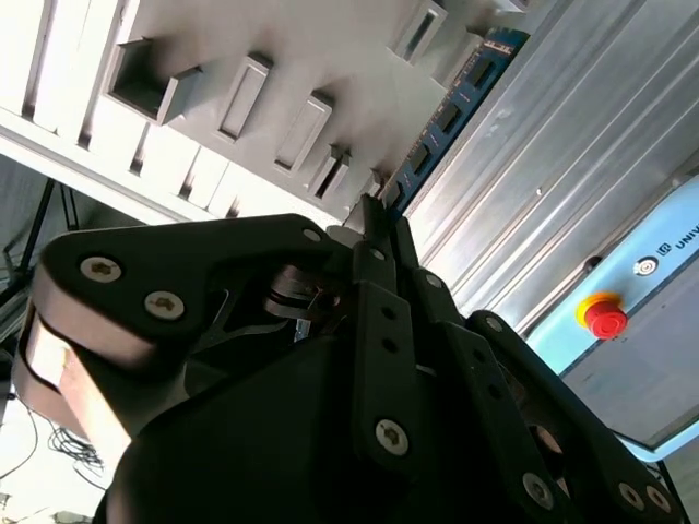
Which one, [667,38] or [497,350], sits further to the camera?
[667,38]

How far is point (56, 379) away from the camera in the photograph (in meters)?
0.08

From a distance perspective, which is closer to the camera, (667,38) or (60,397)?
(60,397)

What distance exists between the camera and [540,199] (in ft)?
1.11

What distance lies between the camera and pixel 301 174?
322mm

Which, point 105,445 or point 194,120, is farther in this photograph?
point 194,120

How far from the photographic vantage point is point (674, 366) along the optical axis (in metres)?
0.39

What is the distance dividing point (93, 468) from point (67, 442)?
0.17 meters

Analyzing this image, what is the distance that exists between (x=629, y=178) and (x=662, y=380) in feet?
0.67

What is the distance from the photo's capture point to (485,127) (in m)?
0.31

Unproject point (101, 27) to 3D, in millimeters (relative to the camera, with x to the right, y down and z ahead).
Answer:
(-161, -150, 279)

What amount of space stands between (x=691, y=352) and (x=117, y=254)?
1.546 feet

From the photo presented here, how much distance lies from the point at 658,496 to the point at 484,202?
10.73 inches

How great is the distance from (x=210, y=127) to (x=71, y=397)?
0.26 m

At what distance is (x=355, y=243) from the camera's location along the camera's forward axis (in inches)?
5.18

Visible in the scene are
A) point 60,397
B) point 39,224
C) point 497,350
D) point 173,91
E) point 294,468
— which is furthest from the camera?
point 39,224

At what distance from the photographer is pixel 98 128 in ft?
1.03

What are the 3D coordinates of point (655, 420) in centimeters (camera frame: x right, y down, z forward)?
(30.7, 16.2, 42.7)

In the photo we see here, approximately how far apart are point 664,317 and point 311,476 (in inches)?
15.94

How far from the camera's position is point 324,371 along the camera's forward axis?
8.2cm

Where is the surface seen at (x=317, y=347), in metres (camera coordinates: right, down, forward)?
(-0.006, 0.018, 0.087)

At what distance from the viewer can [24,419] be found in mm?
1528

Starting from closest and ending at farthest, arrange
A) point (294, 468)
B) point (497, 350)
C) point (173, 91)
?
point (294, 468), point (497, 350), point (173, 91)
